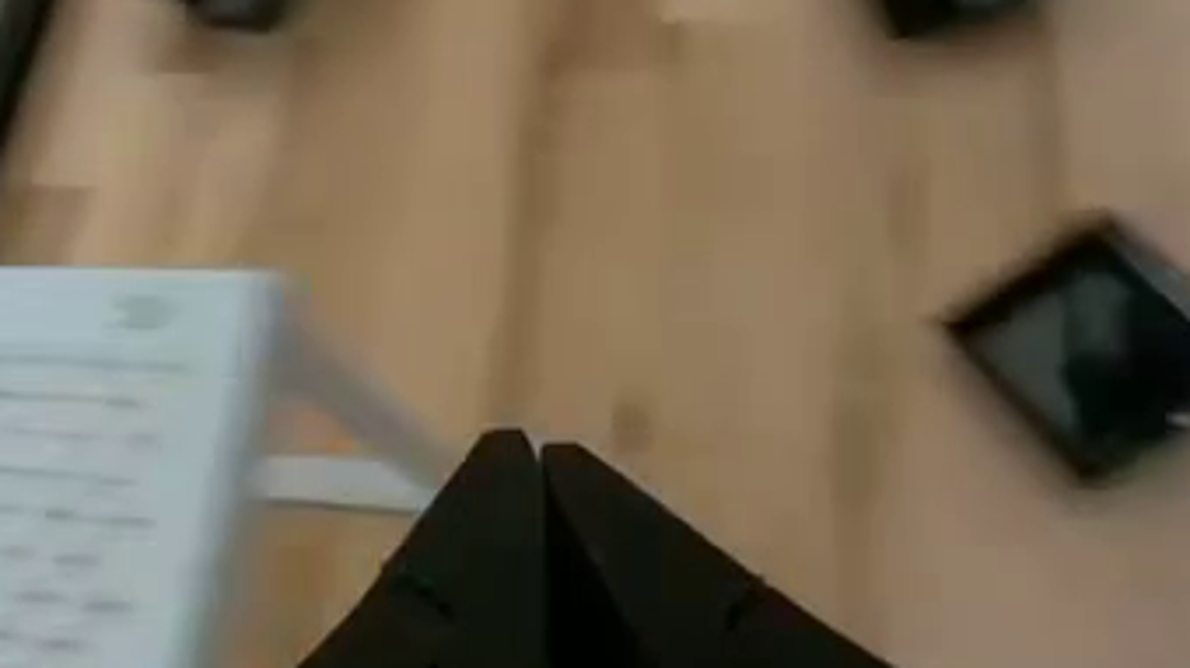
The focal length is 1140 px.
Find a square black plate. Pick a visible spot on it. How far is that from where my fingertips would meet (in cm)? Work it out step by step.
Where the fingertips would meet: pixel (552, 488), depth ≈ 11.0 cm
Square black plate: pixel (1104, 344), depth ≈ 31.8 cm
Ahead = object depth - fingertip depth = 31.8 - 11.0 = 20.8 cm
Right of the fingertips ≈ 17.6 cm
Down from the fingertips ≈ -0.4 cm
Total distance = √(ahead² + right² + down²) = √(20.8² + 17.6² + (-0.4)²) = 27.2 cm
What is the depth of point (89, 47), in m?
0.495
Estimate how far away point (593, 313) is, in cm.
37.6
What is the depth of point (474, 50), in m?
0.434
